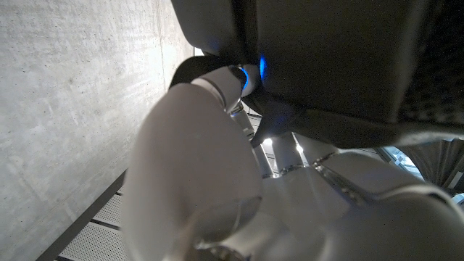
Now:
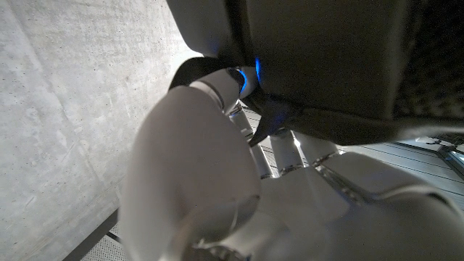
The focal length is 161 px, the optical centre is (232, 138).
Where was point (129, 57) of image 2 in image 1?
[72, 56]
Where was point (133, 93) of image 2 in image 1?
[79, 97]
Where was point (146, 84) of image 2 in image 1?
[95, 86]
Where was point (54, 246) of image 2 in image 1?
out of view
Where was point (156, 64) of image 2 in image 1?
[107, 64]
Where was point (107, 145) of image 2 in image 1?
[49, 158]
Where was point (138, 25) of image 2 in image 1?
[81, 20]
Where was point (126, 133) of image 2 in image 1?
[74, 143]
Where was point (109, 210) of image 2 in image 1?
[57, 231]
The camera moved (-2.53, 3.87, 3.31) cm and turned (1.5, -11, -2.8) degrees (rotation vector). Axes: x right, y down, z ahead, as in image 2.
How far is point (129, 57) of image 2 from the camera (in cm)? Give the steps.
Match in image 1: (72, 56)
Lens distortion: small, but non-square pixels can throw off triangulation
Depth by eye ≈ 92.6 cm
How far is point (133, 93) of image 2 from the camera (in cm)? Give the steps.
Match in image 1: (79, 97)
Lens distortion: small
With the camera's turn undone = (79, 97) rotated by (-1.5, 11, 2.8) degrees = (132, 101)
Disparity in y = 101 - 93 = 8 px, too small to triangulate
Depth by eye ≈ 99.8 cm
